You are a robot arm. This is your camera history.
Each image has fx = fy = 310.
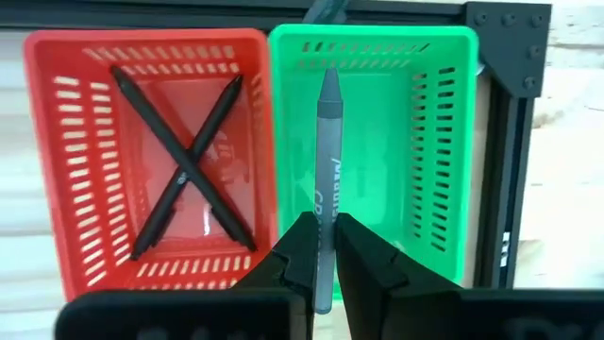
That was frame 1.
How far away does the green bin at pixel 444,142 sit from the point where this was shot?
0.191 metres.

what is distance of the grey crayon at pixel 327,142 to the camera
0.091 metres.

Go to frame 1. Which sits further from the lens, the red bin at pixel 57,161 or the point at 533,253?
The point at 533,253.

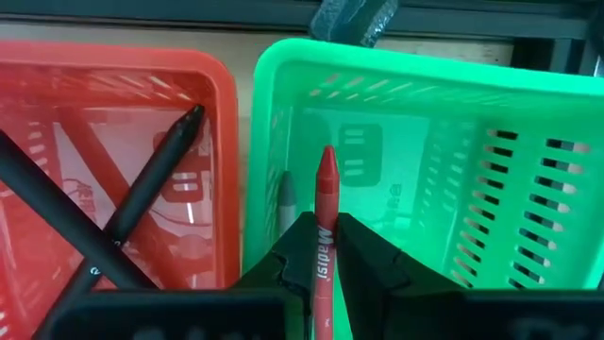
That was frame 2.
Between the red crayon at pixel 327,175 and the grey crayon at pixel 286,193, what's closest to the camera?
The red crayon.

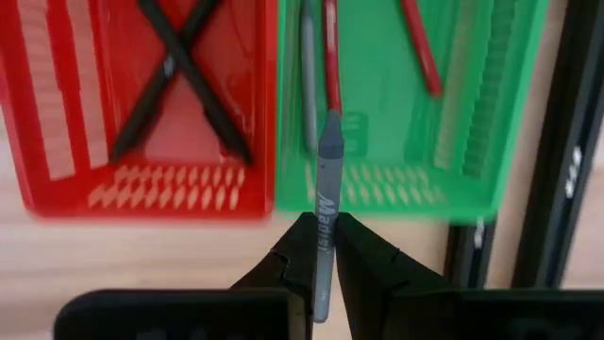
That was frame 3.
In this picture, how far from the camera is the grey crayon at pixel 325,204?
0.101 metres.

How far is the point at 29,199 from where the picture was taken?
0.138 metres.

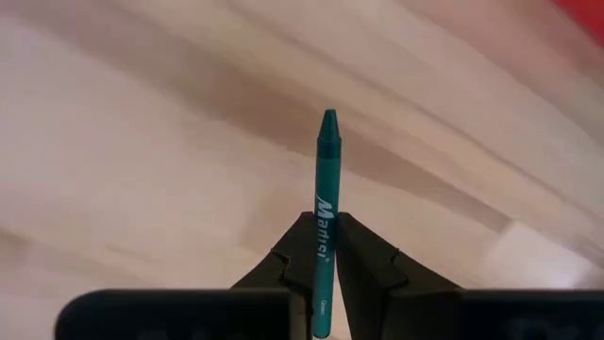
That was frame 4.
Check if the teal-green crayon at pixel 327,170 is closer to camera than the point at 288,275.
No.

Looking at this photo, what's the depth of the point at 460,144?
0.171 metres.

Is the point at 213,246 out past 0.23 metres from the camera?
No.

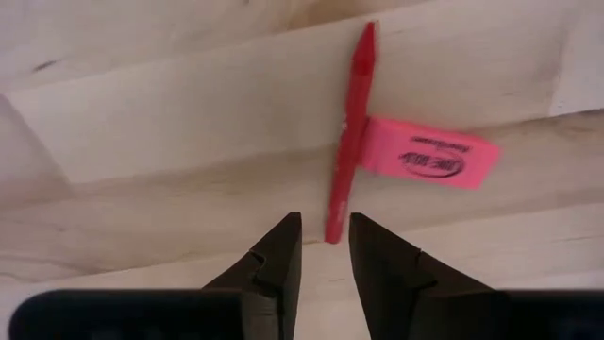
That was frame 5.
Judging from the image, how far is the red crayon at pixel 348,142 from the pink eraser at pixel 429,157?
0.030 metres.

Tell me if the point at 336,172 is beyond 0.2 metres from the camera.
No.

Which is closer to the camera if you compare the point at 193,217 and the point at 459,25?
The point at 459,25.

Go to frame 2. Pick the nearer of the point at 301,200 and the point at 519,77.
The point at 519,77.

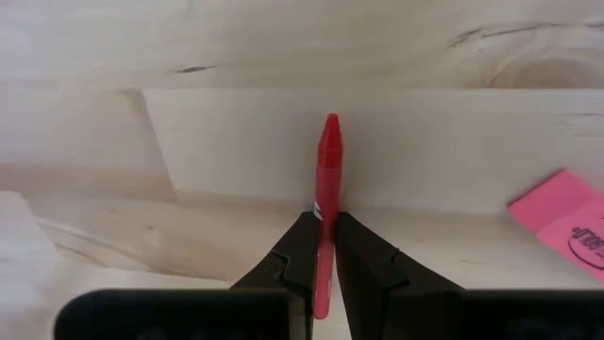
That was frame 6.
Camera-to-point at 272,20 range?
0.079 metres.

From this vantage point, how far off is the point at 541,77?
0.074 metres.

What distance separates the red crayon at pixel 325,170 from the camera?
0.095 metres.

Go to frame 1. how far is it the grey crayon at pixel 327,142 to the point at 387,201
0.158 metres.

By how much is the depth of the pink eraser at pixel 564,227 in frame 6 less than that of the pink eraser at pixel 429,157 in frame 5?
0.022 metres.

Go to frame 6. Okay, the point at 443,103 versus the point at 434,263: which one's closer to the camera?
The point at 443,103.

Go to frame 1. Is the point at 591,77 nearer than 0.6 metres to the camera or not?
Yes.

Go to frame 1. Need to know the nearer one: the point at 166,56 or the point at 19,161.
The point at 166,56.

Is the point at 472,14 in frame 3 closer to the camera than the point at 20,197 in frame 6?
No.

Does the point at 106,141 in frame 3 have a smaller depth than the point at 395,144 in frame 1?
Yes.

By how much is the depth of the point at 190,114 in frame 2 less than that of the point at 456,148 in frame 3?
0.060 metres.

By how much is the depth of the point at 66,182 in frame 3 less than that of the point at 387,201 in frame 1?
0.081 metres.

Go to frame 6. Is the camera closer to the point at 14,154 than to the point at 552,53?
No.

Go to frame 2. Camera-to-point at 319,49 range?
0.068 metres.

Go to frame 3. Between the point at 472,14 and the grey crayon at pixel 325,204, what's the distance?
0.142 metres.

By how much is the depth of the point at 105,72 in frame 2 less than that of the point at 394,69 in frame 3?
0.113 metres.

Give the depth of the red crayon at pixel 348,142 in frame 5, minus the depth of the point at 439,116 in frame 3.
-0.076 metres.

